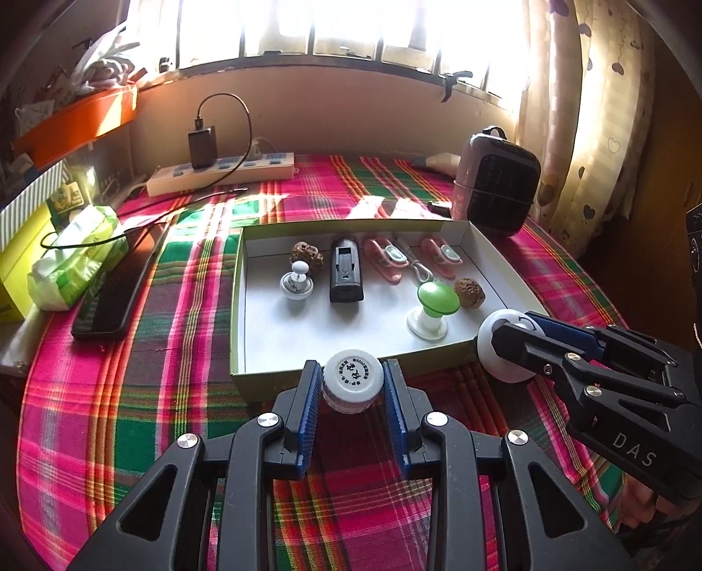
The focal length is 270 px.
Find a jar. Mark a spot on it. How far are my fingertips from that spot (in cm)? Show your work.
Where the fingertips would meet: at (350, 369), depth ≈ 13.1 cm
Jar: at (353, 380), depth ≈ 11.0 cm
Forward = object depth − fingertip depth = 11.0 − 13.1 = -2.1 cm
Right of the fingertips ≈ 0.2 cm
Down from the fingertips ≈ 0.0 cm
Total distance = √(forward² + right² + down²) = √((-2.1)² + 0.2² + 0.0²) = 2.1 cm
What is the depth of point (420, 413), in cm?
8.2
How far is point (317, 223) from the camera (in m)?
0.237
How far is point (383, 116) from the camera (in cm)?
48.1
